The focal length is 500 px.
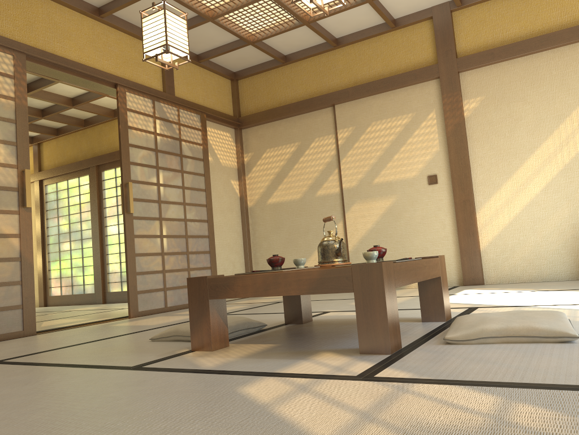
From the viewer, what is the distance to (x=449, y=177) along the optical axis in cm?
532

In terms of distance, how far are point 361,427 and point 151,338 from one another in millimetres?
2028

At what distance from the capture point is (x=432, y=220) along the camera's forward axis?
5398mm

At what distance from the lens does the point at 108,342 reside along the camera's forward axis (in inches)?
118

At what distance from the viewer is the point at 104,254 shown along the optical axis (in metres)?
8.01

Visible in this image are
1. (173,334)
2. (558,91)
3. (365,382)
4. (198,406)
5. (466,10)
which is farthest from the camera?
(466,10)

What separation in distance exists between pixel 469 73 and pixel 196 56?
10.3ft

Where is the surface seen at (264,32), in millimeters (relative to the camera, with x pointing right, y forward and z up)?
(-280, 5576, 2053)

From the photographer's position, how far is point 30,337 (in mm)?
3667

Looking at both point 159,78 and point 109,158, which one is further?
point 109,158

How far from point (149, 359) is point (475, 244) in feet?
12.5

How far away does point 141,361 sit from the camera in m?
2.25

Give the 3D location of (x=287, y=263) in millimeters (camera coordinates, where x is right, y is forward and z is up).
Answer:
(-25, 6325, -581)

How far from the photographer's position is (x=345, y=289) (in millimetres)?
2008

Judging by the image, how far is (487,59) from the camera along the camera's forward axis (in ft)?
16.7

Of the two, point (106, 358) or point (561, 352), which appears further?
point (106, 358)

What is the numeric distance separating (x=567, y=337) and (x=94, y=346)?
7.88ft

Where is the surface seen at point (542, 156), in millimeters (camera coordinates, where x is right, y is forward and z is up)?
(2460, 4874, 596)

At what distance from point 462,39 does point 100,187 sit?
19.1 feet

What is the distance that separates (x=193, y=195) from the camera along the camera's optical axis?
5.67m

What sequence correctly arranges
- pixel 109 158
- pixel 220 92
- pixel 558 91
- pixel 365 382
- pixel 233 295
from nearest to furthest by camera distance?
pixel 365 382
pixel 233 295
pixel 558 91
pixel 220 92
pixel 109 158

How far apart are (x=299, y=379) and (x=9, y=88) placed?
3573 mm

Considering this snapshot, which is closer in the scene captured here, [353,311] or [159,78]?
[353,311]
